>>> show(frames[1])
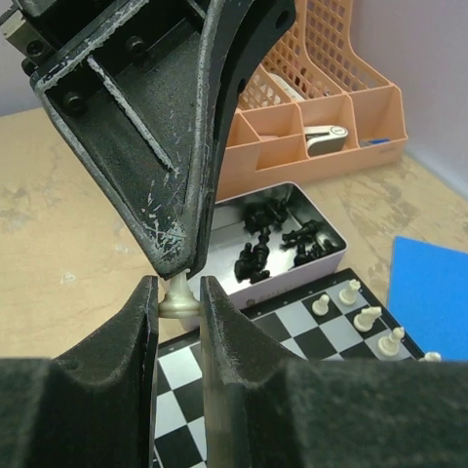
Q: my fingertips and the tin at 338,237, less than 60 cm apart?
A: yep
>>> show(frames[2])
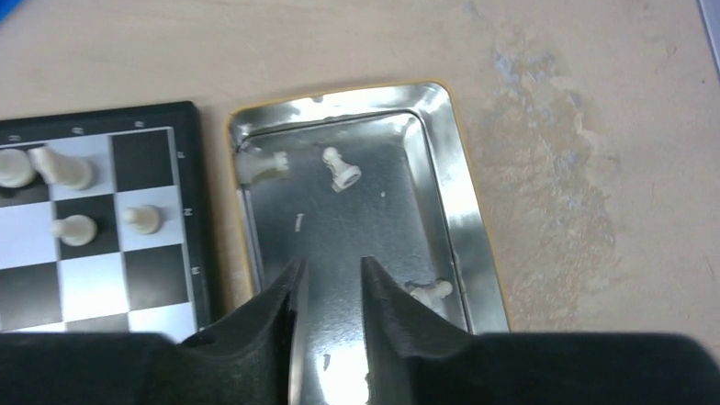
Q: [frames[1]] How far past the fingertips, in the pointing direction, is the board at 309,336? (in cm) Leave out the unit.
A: 10
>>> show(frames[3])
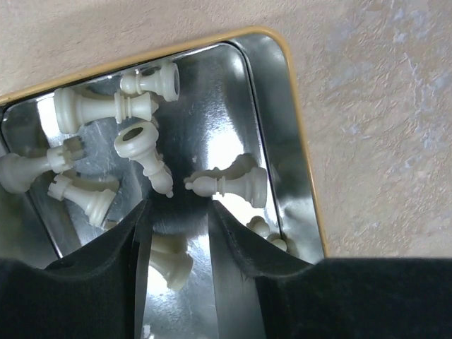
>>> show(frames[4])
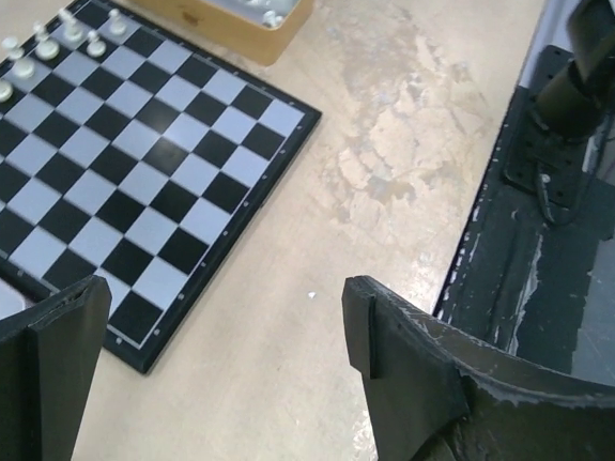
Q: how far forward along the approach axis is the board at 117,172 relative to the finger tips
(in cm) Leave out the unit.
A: 21
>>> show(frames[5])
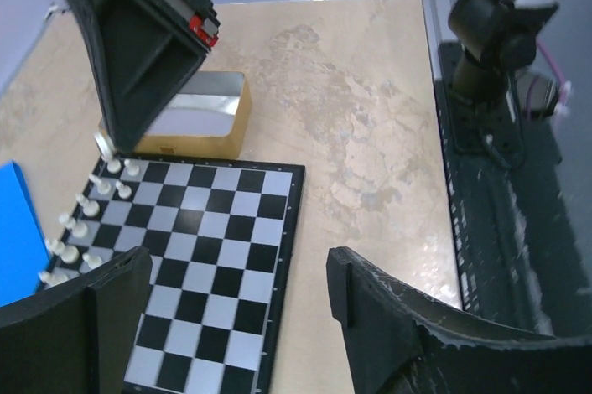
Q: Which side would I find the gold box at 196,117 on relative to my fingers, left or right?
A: left
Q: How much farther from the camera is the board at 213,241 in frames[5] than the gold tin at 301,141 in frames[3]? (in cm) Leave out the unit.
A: 31
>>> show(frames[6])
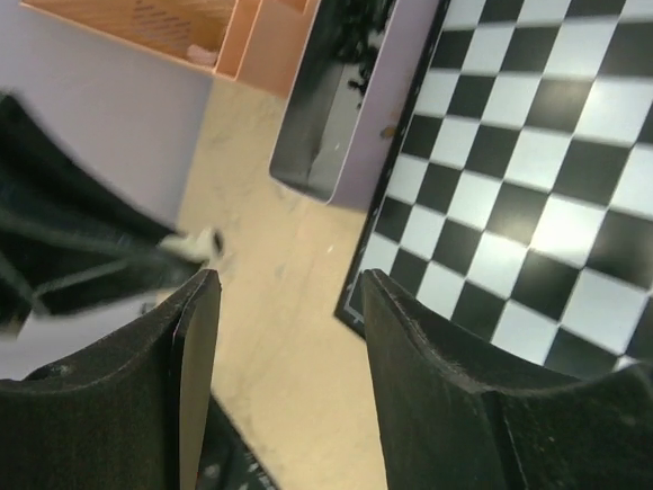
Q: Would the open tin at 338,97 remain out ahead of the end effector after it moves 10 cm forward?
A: yep
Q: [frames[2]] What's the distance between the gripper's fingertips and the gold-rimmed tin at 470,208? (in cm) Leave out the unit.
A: 9
